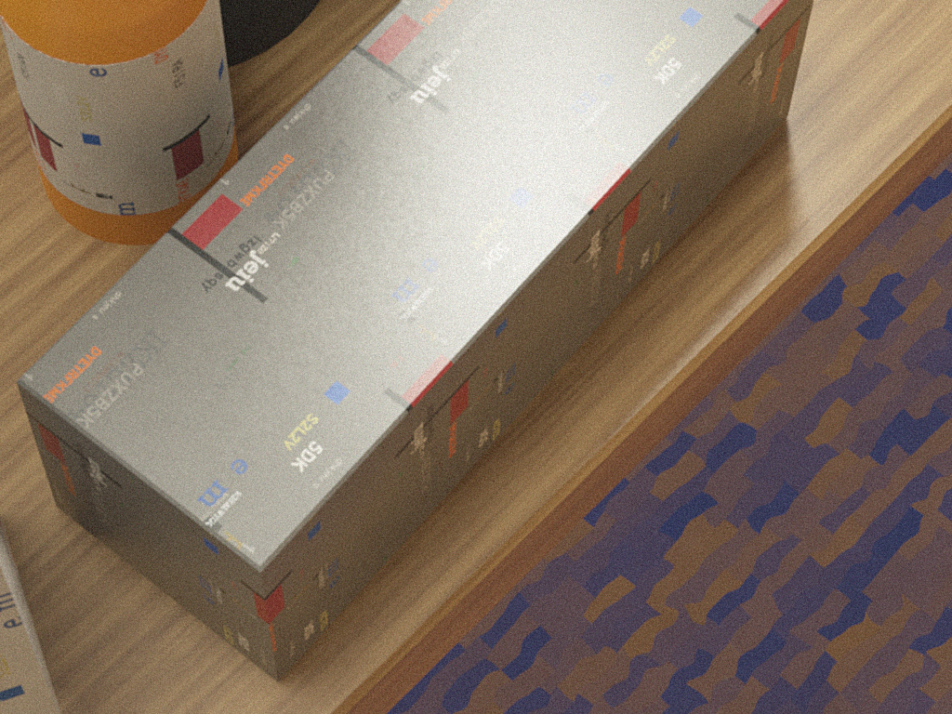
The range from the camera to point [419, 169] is 57.4 cm.
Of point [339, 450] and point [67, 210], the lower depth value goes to point [339, 450].
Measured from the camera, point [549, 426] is 62.0 cm away.
